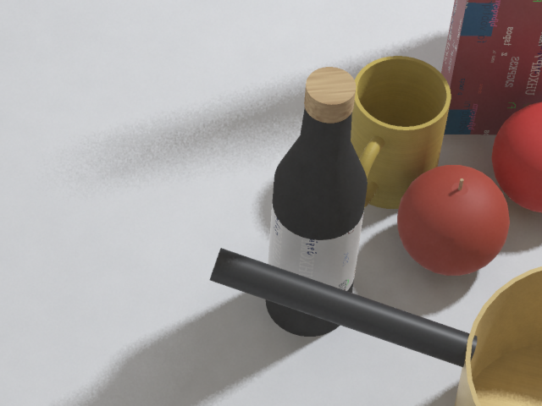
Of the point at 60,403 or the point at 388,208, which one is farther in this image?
the point at 388,208

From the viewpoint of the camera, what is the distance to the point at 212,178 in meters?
1.24

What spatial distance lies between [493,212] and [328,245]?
14.1cm

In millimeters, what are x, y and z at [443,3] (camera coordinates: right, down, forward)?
(140, -163, 1357)

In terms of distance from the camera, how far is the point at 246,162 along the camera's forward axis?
49.16 inches

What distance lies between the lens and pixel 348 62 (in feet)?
4.31

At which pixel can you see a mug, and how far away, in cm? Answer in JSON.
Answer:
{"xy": [400, 105], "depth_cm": 123.5}

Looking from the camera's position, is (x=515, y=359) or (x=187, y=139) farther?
(x=187, y=139)

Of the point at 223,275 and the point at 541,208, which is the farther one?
the point at 541,208

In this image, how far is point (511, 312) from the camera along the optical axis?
110.8 centimetres

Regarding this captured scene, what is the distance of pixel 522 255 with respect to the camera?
120.7 cm

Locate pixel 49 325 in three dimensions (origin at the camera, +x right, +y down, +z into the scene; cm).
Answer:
(-15.4, 8.5, 115.5)

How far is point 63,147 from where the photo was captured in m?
1.25

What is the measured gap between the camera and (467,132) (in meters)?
1.27

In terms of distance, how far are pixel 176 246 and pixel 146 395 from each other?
12.5cm

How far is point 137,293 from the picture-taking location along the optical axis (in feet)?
3.85

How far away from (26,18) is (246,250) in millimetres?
285

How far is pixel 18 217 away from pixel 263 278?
9.75 inches
